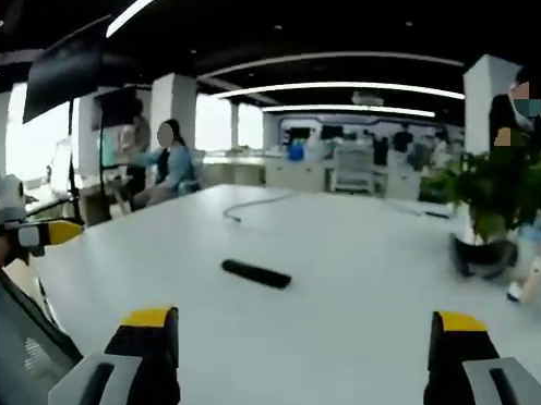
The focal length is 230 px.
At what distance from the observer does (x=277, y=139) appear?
5.79 metres

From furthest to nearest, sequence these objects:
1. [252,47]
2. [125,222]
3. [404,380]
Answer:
[252,47], [125,222], [404,380]

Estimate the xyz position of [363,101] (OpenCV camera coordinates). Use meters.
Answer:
(2.173, -2.445, 4.827)

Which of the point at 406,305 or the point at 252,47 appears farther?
the point at 252,47

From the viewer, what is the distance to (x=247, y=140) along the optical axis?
5.73 meters

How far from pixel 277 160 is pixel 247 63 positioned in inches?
81.94

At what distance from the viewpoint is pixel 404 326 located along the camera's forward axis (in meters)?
0.27

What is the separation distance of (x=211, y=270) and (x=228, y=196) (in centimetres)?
68.5

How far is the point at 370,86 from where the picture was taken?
417.5cm

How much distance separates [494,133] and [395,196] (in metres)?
1.54

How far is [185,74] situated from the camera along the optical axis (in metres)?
3.66

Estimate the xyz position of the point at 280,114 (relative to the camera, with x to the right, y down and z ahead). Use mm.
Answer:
(225, -2264, 5658)

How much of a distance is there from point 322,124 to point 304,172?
3.12 meters

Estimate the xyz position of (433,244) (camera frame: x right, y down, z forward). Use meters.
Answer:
(0.453, 0.122, 0.523)

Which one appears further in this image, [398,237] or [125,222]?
[125,222]

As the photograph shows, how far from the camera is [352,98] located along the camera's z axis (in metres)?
4.94

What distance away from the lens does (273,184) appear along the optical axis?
3.02 metres

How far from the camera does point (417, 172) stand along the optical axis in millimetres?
2431

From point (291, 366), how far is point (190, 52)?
3998 millimetres

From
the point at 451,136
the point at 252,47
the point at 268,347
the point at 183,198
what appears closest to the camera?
the point at 268,347

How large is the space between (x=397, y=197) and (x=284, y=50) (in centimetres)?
279.5

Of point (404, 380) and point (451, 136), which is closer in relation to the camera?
point (404, 380)

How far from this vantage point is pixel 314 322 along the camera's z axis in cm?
30.7
